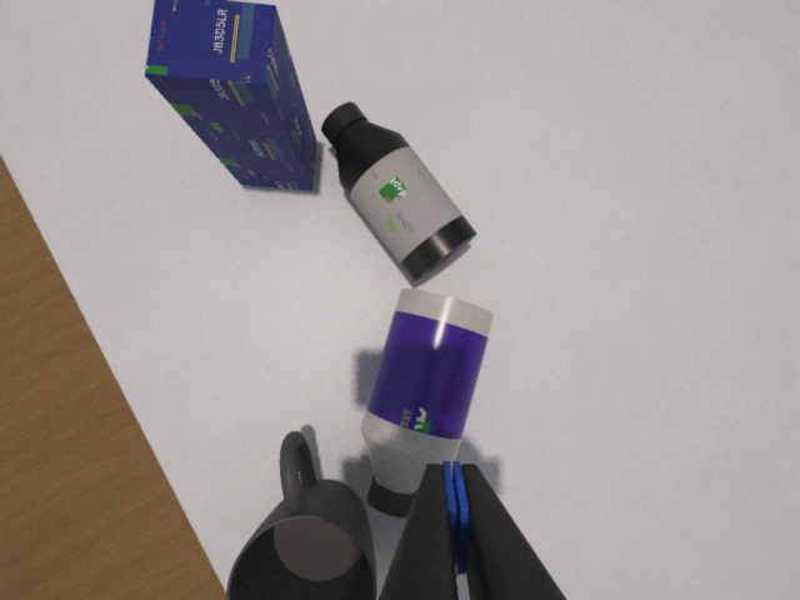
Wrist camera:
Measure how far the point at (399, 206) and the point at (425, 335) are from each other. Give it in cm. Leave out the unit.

8

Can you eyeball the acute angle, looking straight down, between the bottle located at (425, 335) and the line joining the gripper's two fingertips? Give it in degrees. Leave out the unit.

74

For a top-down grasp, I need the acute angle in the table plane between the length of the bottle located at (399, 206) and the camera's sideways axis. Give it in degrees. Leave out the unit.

53

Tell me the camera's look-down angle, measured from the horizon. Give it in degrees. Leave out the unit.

84

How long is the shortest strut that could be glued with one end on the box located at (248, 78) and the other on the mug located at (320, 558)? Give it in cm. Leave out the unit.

16

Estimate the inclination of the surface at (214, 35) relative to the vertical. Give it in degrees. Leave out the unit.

90

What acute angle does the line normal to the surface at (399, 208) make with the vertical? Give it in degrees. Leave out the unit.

22

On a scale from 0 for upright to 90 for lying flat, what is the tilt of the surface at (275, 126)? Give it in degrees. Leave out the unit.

0

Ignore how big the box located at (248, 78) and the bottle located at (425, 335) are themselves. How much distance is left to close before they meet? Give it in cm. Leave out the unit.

10

